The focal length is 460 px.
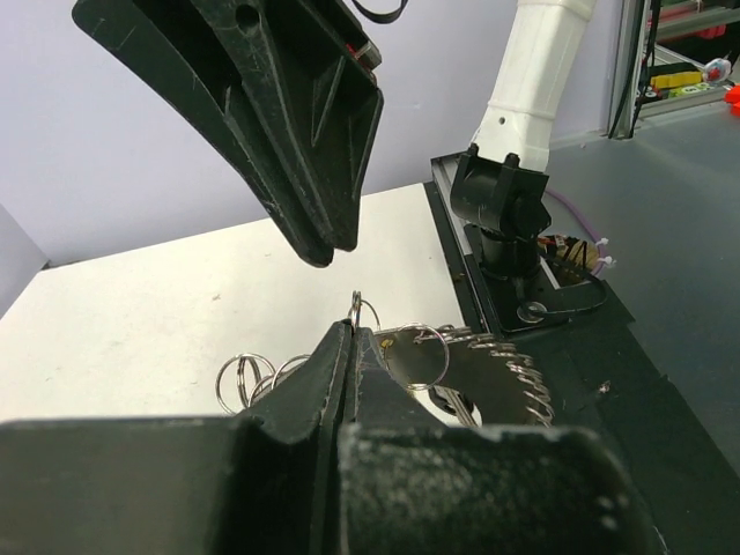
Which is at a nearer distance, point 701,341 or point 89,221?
point 701,341

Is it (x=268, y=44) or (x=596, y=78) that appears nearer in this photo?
(x=268, y=44)

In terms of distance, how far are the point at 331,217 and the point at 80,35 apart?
0.68 metres

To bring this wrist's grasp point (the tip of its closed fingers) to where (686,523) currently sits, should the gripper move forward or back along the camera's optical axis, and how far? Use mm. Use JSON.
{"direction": "forward", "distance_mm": 164}

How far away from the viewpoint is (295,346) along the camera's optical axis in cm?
52.7

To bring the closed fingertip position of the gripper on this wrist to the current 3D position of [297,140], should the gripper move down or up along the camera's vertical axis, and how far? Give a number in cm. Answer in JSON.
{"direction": "up", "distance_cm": 6.5}

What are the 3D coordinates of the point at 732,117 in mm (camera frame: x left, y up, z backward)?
(-554, 251, -682)

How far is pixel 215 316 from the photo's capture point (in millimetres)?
603

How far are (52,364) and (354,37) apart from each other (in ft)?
2.05

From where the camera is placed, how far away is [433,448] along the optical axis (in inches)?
1.28

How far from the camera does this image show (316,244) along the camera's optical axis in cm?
16.1

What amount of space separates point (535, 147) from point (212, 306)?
1.465 feet

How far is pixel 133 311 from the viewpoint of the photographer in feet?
2.14

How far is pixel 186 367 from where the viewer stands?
542mm

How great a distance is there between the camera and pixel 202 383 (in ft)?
1.69

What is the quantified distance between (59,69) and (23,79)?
5.7cm

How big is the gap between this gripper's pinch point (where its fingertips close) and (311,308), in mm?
428

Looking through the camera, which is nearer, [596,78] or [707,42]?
[596,78]

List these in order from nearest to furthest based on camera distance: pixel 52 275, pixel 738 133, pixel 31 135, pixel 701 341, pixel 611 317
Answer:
1. pixel 701 341
2. pixel 611 317
3. pixel 738 133
4. pixel 31 135
5. pixel 52 275

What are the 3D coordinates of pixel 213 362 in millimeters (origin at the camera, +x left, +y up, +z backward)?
(183, -95, -538)

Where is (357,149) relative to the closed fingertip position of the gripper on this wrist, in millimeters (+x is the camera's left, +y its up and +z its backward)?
(-1, 71, -34)

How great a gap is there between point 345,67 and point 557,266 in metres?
0.42

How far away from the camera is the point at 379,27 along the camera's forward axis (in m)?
0.64

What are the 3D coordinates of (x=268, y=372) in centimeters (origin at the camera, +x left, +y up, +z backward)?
(11.0, -10.0, -50.5)

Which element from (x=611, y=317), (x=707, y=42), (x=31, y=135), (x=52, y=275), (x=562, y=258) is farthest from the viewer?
(x=707, y=42)

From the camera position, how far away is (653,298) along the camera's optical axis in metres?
0.46

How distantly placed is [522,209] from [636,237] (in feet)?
0.66
